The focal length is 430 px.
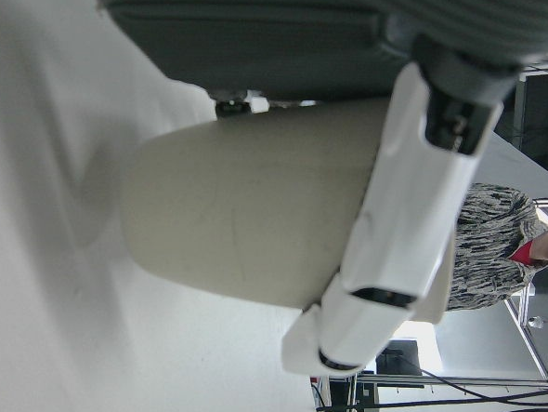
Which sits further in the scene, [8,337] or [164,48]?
[8,337]

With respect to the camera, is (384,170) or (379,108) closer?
(384,170)

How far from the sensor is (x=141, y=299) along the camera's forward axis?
0.193 metres

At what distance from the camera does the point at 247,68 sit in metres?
0.089

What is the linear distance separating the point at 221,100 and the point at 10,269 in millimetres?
82

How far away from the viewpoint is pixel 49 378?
0.454ft

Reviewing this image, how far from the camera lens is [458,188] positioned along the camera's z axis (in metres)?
0.074

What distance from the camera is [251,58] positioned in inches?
3.33

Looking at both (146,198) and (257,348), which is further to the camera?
(257,348)

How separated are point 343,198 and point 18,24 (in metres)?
0.113

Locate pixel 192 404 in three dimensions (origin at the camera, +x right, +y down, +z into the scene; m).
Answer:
(-0.045, 0.110, 0.238)

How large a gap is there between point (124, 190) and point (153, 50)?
0.211 ft

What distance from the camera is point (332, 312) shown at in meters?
0.096

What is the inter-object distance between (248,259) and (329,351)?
32 mm

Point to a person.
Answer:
(505, 245)

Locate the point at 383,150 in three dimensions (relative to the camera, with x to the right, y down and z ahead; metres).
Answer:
(0.020, -0.010, 0.079)

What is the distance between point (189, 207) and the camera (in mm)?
124

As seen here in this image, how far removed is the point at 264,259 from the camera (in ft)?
0.374
